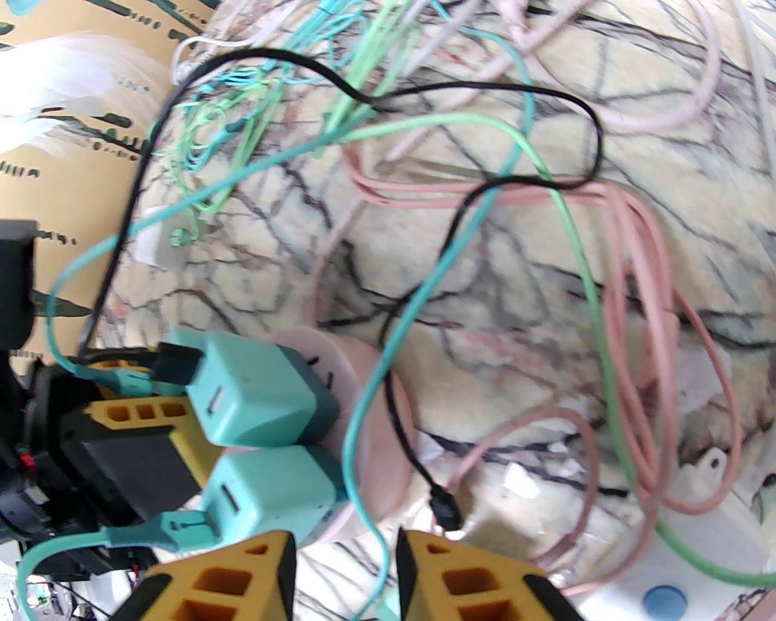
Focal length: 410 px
Prompt: If paper is unrolled rightward across the image from beyond both, which of the teal plug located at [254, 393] or the round pink socket vanishes under it second?
Response: the round pink socket

Prompt: If the robot was trying to centre the teal plug, did its aim overshoot to the right?
Response: yes

